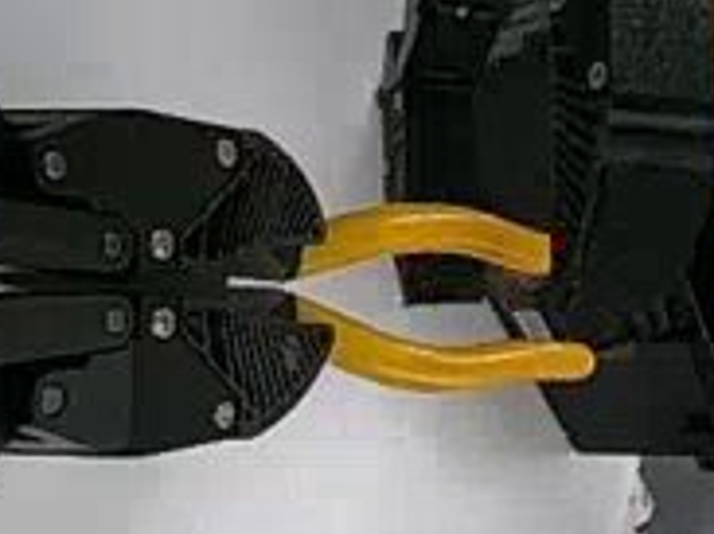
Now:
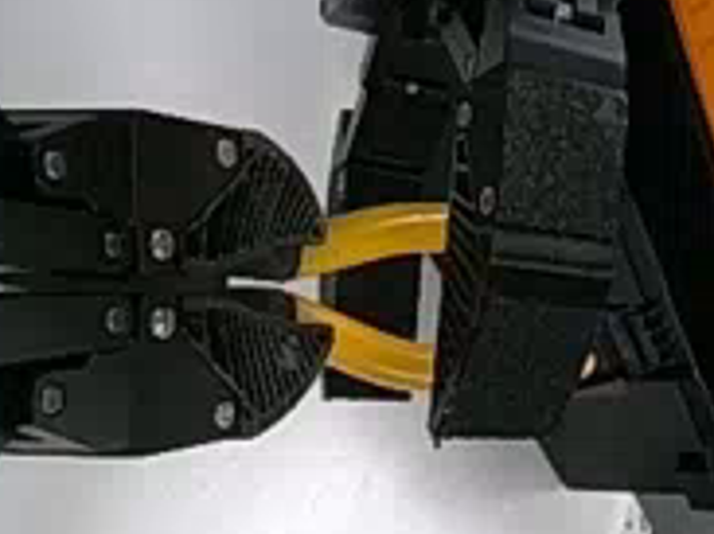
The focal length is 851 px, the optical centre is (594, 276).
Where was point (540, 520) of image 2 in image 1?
[547, 491]
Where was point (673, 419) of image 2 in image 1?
[681, 378]
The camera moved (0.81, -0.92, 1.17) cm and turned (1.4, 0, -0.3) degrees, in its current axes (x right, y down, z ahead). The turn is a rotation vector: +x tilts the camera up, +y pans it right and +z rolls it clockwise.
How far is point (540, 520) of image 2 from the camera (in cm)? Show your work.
Match in image 1: (547, 491)
Lens distortion: small
With the camera's turn undone = (547, 491) rotated by (-1.4, 0, 0.3) degrees = (546, 513)
Disparity in y = 513 - 520 = -7 px, too small to triangulate
Estimated depth ≈ 62.1 cm
